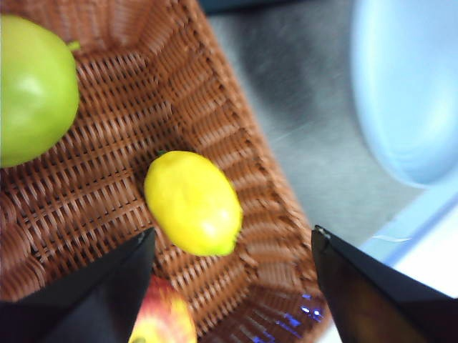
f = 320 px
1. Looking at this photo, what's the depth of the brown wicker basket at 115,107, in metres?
The distance between the lens and the brown wicker basket at 115,107 is 0.24 m.
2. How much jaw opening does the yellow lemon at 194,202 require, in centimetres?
For the yellow lemon at 194,202, the width is 6 cm.
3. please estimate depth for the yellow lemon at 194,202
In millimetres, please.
From the lens, the yellow lemon at 194,202 is about 203 mm away.
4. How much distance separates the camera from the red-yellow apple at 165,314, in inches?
The camera sees the red-yellow apple at 165,314 at a depth of 7 in.
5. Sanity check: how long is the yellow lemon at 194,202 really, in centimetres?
The physical length of the yellow lemon at 194,202 comes to roughly 8 cm.
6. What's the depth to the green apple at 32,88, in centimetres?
Looking through the camera, the green apple at 32,88 is about 17 cm away.
